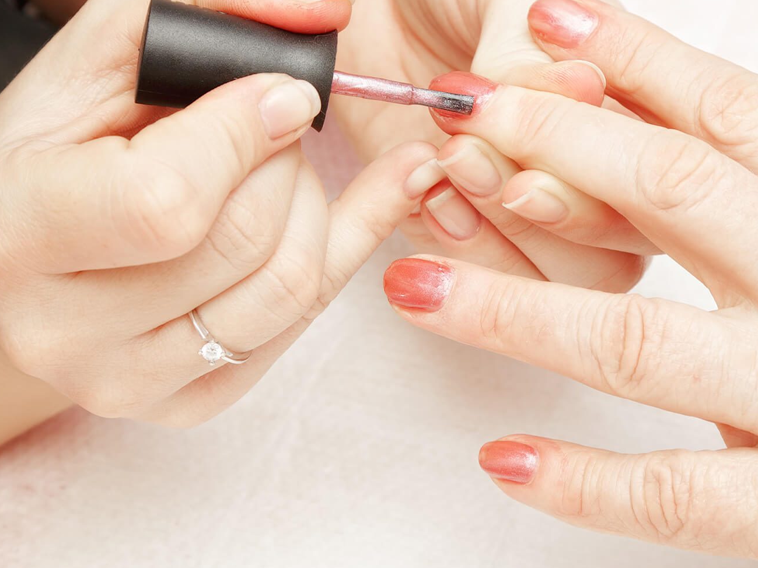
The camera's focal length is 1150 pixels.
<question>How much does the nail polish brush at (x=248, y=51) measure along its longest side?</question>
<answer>62 mm</answer>
